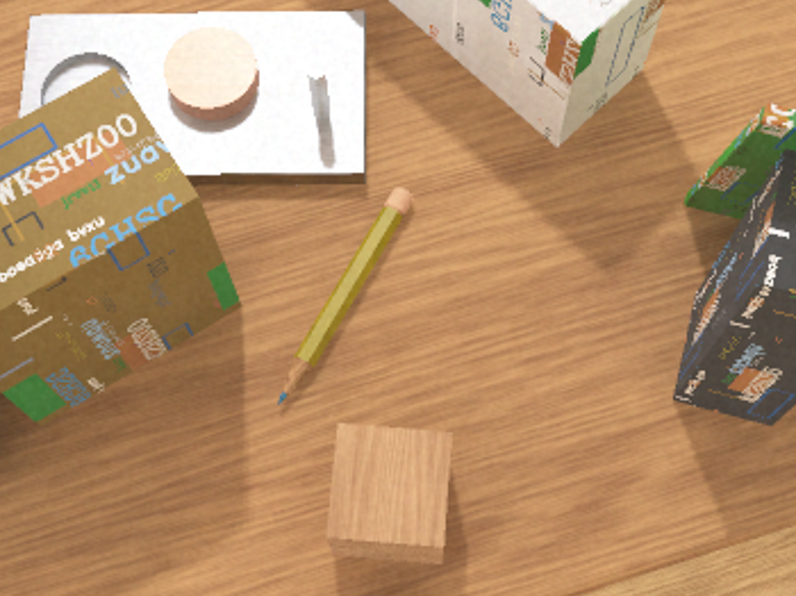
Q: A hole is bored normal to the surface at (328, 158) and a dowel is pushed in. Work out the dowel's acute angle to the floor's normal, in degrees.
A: 0°
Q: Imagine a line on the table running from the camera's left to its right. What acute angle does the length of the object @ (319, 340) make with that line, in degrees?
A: 61°
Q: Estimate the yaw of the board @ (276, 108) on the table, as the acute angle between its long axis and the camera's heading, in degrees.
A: 88°
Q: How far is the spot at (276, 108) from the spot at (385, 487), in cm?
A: 18.7cm
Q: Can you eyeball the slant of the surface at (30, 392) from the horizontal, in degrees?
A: 90°
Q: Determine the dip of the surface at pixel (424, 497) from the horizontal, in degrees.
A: 0°
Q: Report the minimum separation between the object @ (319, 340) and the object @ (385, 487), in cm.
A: 3.2cm
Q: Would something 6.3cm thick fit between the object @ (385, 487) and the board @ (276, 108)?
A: Yes
